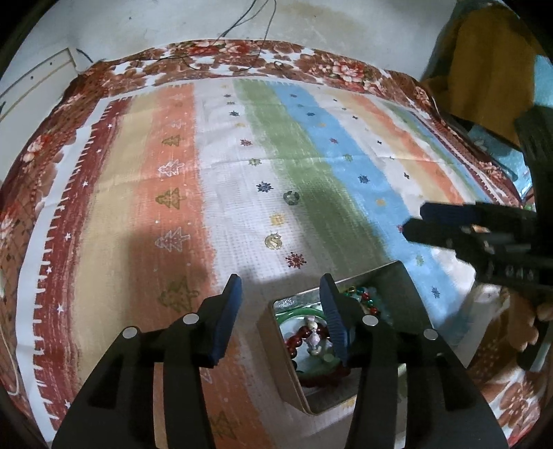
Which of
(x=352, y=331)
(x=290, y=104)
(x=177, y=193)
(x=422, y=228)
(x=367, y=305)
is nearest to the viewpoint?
(x=352, y=331)

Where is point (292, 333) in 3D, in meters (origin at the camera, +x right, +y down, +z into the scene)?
(0.012, 0.105, 0.193)

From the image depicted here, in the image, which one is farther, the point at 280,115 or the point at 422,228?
the point at 280,115

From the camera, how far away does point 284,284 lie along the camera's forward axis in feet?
0.733

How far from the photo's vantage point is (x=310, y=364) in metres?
0.177

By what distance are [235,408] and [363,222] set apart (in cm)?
28.9

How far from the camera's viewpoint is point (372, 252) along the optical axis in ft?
0.897

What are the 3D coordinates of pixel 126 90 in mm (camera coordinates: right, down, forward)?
(-486, -437, 431)

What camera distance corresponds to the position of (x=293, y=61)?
2.369 ft

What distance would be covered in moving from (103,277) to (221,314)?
0.198 metres

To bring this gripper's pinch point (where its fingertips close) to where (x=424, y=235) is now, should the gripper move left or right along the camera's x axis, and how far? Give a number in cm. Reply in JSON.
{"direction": "right", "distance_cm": 10.2}

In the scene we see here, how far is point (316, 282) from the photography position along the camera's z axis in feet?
0.767

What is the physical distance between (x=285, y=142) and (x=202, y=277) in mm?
290

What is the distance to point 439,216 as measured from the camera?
0.150 metres

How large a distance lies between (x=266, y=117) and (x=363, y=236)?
1.065 feet

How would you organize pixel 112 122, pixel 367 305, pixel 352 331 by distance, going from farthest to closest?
pixel 112 122 → pixel 367 305 → pixel 352 331

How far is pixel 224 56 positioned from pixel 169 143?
63.0 cm

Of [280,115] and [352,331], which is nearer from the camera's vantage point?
[352,331]

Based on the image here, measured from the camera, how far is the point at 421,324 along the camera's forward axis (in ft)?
0.523

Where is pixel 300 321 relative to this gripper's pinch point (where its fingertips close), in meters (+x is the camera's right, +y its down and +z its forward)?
(0.021, 0.059, 0.070)

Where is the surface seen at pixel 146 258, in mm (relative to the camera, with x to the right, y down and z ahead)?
(-149, 34, 201)

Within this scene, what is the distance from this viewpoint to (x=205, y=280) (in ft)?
0.667

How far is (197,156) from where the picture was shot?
12.26 inches

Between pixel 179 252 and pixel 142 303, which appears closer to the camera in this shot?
pixel 142 303

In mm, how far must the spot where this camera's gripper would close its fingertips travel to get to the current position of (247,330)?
90

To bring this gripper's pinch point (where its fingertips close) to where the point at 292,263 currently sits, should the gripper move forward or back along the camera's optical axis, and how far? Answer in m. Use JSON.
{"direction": "forward", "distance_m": 0.109}

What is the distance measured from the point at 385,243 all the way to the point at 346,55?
1.157 meters
